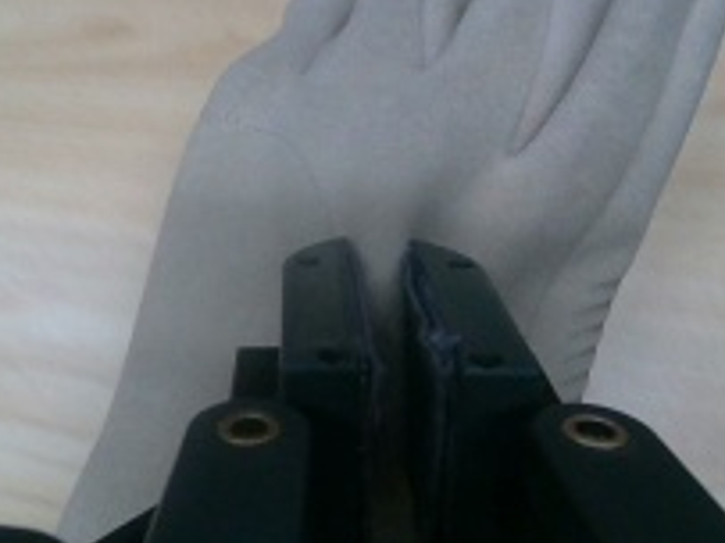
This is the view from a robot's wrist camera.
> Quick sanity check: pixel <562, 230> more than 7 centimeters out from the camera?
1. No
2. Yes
2
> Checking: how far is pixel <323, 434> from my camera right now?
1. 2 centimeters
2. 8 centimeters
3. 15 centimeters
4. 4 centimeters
2
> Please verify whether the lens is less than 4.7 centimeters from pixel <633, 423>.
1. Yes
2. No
2
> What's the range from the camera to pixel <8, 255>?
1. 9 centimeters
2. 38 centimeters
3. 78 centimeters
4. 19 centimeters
4
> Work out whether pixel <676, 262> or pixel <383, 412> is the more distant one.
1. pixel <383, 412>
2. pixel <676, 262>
2
